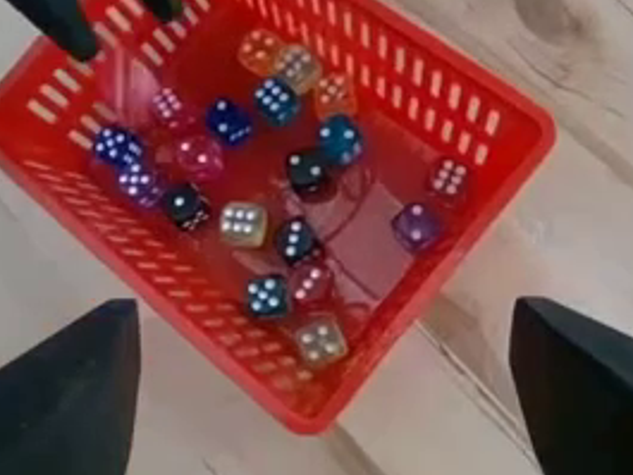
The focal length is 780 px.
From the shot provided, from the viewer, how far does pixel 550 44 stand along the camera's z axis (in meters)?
0.283

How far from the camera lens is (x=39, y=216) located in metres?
0.303

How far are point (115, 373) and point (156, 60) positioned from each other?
22.3 cm

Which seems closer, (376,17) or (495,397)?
(376,17)

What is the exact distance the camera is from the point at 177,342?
0.932ft

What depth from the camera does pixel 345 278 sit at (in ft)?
0.901

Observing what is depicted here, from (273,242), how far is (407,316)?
7.0 centimetres

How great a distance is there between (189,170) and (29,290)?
8.0 cm

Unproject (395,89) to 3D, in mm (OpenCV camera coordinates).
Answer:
(26, -51, 264)

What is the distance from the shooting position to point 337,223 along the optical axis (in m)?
0.279

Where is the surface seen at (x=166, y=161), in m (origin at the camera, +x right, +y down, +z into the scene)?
(-0.057, -0.029, 0.291)

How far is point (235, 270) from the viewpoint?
0.279m

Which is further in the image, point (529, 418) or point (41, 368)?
point (529, 418)

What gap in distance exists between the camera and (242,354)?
23.2 centimetres

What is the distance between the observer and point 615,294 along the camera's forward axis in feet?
0.865

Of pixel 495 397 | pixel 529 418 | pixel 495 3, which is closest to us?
pixel 529 418

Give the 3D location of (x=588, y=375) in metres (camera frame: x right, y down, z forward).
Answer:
(0.029, 0.015, 0.088)

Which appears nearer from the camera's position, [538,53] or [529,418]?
[529,418]

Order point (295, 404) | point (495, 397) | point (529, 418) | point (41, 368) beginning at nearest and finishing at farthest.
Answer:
point (41, 368) → point (529, 418) → point (295, 404) → point (495, 397)

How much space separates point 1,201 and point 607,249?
22.9cm

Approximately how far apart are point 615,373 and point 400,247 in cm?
19.0

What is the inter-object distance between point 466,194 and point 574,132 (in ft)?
0.154

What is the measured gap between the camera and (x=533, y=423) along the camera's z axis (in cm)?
10.2
